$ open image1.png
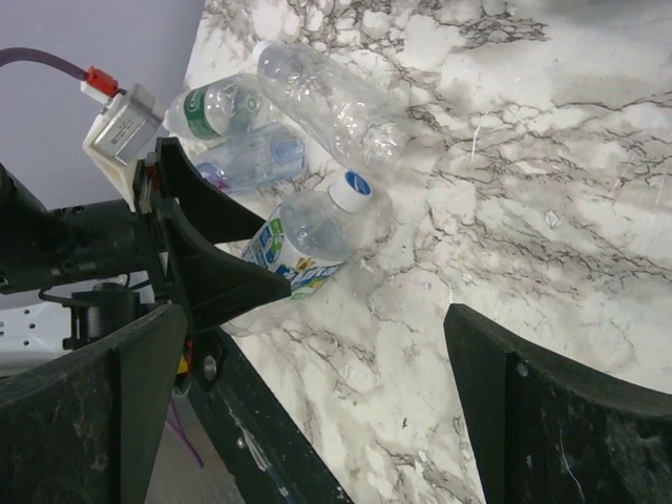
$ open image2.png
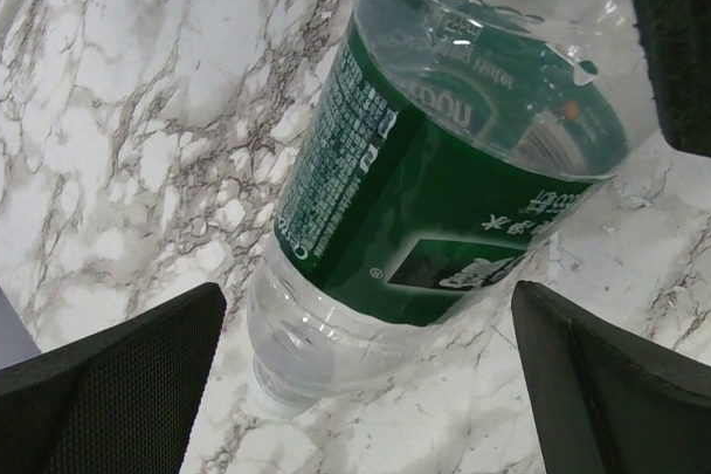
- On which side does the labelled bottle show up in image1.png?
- left
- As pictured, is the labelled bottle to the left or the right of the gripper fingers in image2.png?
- right
